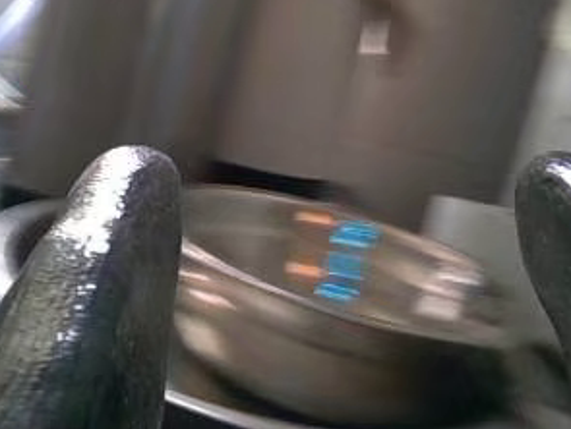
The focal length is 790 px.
Query: i need the depth for the spot at (264, 410)
1: 25 centimeters 2: 11 centimeters
Result: 1
Query: whether the spot at (330, 6) is farther from the viewer than the spot at (208, 53)
1: No 2: Yes
Result: 2
Query: Can you measure the spot at (430, 279) to the spot at (101, 232)?
1: 37 centimeters 2: 93 centimeters 3: 59 centimeters 4: 24 centimeters
Result: 4
Query: which is deeper the spot at (430, 279) or the spot at (525, 145)
1: the spot at (430, 279) 2: the spot at (525, 145)
Result: 2
Query: Estimate the distance that separates the spot at (322, 147) and the spot at (330, 6).
1: 10 centimeters 2: 7 centimeters
Result: 1
